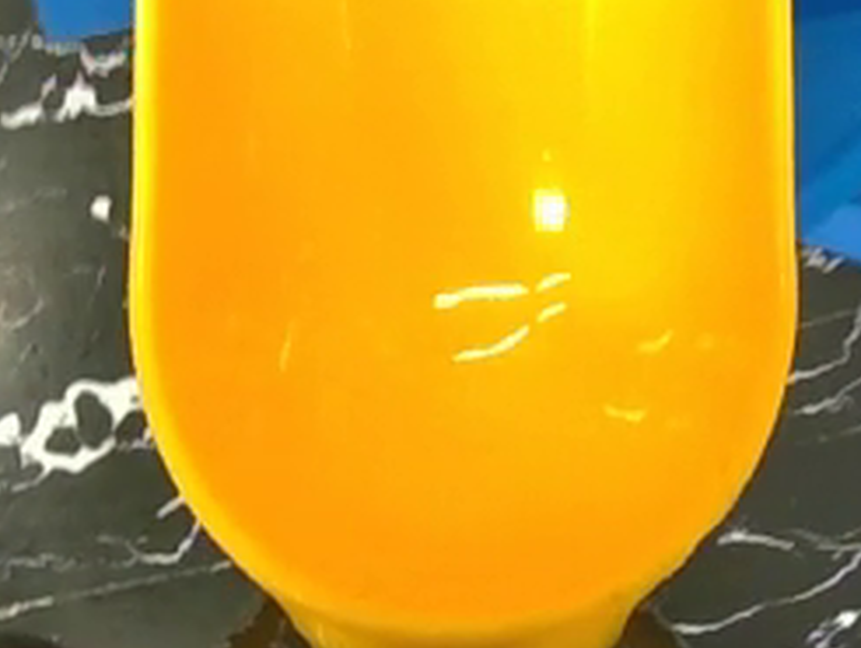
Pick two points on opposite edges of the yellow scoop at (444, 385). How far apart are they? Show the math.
Actual size ≈ 5.4 cm
Edges: (145, 385), (782, 385)
Size in pixels = 782 - 145 = 637 px
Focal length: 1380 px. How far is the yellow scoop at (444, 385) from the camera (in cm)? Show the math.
Distance = focal length × actual size / size in pixels = 1380 × 5.4 / 637 = 11.7 cm
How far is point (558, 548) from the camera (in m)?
0.110
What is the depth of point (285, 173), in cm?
11.1
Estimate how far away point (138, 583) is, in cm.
42.0
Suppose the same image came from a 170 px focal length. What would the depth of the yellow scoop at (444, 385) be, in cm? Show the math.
Distance = focal length × actual size / size in pixels = 170 × 5.4 / 637 = 1.4 cm
